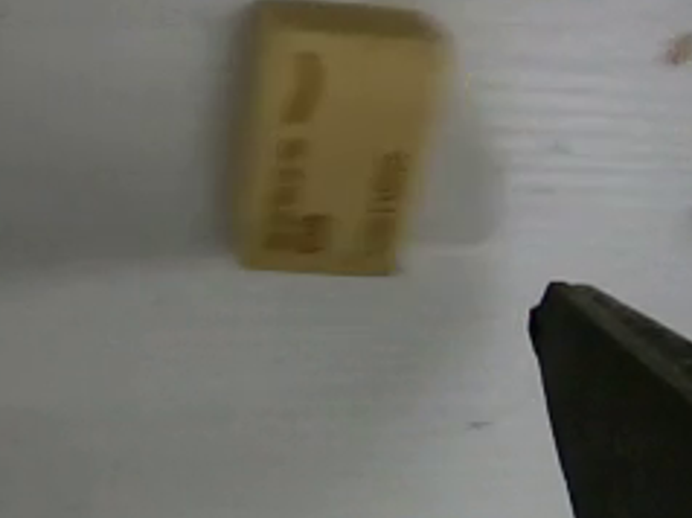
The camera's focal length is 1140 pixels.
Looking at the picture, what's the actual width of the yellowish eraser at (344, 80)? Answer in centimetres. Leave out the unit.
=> 2.2
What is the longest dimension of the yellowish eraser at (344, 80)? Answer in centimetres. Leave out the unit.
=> 3.3
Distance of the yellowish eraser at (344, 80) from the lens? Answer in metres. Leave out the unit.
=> 0.133
